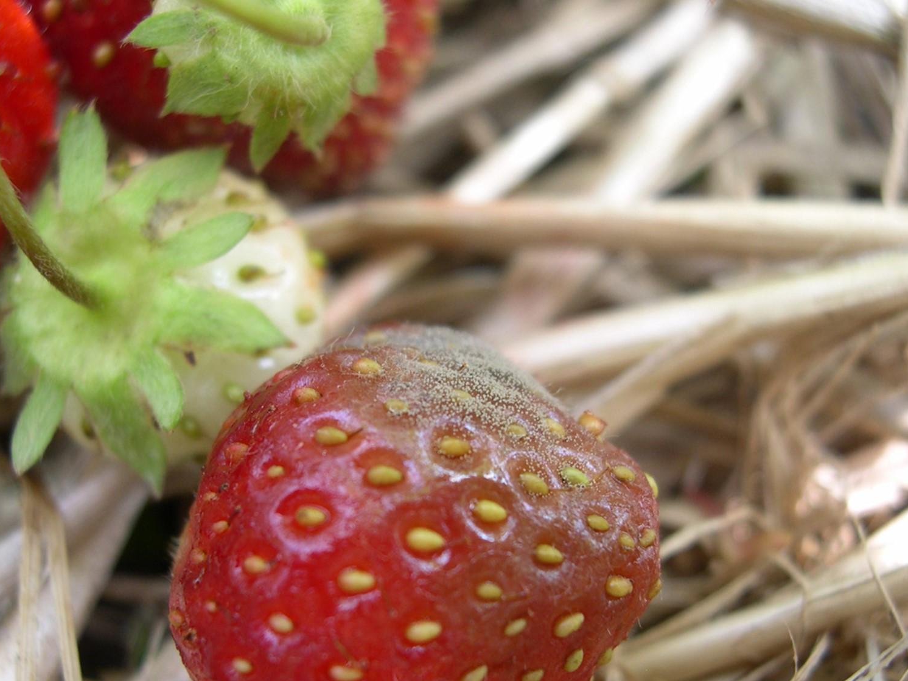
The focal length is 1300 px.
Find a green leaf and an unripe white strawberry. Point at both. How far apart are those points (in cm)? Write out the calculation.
Green leaf: at (214, 320), depth ≈ 8.8 cm
Unripe white strawberry: at (153, 305), depth ≈ 8.9 cm
Gap across the image ≈ 0.4 cm
Depth gap = 8.9 − 8.8 = 0.1 cm
Straight-line distance = √(gap across the image² + depth gap²) = √(0.4² + 0.1²) = 0.4 cm
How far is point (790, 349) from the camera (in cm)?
11.4
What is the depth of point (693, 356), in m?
0.112
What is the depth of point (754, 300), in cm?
11.3
